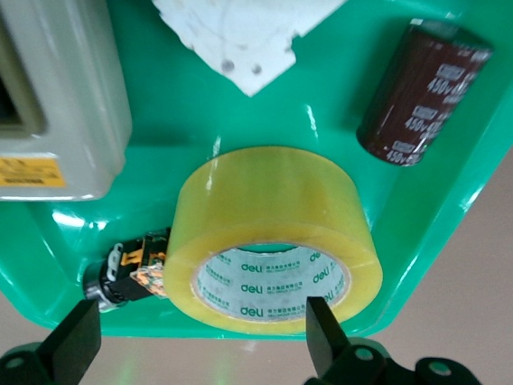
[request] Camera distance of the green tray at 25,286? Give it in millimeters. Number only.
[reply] 226
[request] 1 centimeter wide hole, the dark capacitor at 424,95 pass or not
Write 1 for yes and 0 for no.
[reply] 0
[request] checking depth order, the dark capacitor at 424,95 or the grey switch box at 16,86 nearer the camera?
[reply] grey switch box
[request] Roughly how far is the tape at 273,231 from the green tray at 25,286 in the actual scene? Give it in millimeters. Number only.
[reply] 178
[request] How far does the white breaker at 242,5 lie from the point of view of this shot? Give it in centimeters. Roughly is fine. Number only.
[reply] 10
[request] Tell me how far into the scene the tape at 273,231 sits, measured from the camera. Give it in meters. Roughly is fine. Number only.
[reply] 0.14
